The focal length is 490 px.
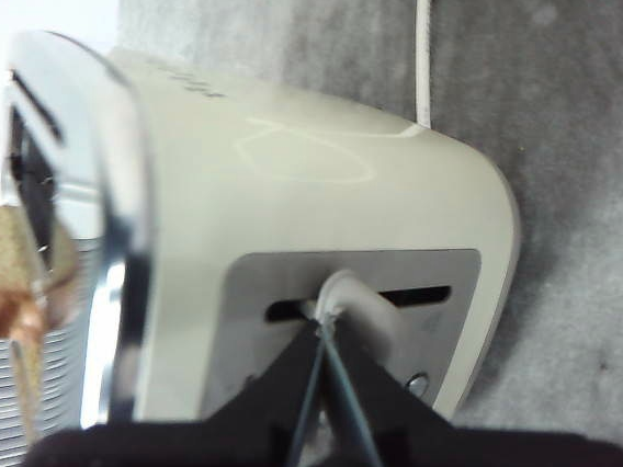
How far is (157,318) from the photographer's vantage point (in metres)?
0.12

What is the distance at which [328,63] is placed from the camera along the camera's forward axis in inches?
12.66

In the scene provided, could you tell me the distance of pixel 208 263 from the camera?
0.12m

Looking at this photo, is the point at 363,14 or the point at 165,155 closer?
the point at 165,155

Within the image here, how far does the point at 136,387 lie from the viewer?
4.71 inches

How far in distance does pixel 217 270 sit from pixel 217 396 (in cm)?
3.7

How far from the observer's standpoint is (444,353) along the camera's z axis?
19.2cm

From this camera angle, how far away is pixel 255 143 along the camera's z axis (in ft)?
0.46

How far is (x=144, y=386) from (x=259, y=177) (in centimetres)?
6.0

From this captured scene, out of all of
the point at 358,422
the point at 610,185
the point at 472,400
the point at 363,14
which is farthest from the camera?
the point at 363,14

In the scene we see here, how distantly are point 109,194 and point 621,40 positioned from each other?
0.18m

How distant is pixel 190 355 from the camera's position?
12.6cm

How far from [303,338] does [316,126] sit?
0.249 feet

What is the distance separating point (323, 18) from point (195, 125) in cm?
22.8

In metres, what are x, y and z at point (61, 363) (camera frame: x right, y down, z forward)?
(-0.064, 0.033, 0.131)

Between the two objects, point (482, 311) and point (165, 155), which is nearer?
point (165, 155)

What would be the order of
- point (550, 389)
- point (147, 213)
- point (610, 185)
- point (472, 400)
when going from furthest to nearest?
point (472, 400)
point (550, 389)
point (610, 185)
point (147, 213)

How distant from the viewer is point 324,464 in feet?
0.31

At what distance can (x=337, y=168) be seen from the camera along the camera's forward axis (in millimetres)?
153

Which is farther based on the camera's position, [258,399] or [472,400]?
[472,400]

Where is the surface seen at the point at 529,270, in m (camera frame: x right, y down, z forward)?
(0.095, 0.016, 0.212)

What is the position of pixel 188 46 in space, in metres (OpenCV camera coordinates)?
(-0.127, -0.193, 0.518)

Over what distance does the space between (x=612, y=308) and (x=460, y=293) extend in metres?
0.06
